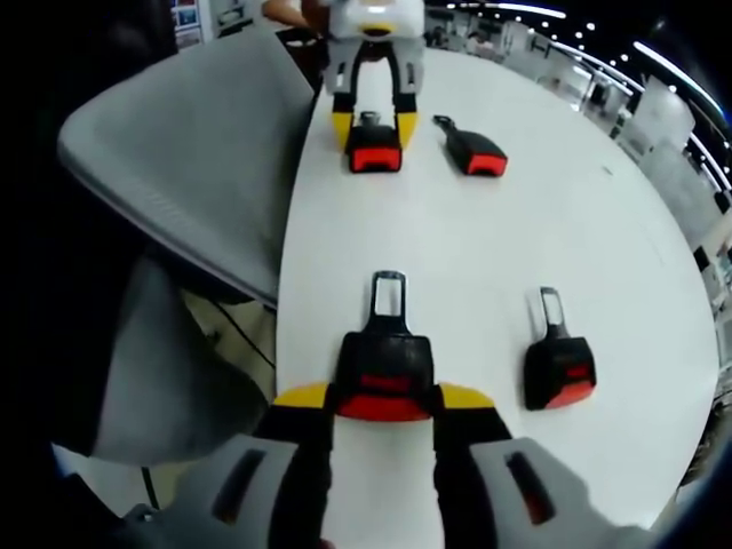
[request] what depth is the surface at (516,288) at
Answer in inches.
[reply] The depth is 6.3 inches.
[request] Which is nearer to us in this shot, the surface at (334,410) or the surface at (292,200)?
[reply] The surface at (334,410), it seems.
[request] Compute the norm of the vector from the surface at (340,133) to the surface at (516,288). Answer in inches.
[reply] I get 8.5 inches.
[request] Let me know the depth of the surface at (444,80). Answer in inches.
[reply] The camera is 17.9 inches from the surface at (444,80).
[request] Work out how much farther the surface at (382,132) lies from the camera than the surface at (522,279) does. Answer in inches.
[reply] Estimated 1.9 inches.
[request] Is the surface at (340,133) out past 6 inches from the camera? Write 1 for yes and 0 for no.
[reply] 1
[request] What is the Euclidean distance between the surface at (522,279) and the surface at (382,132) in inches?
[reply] roughly 7.5 inches
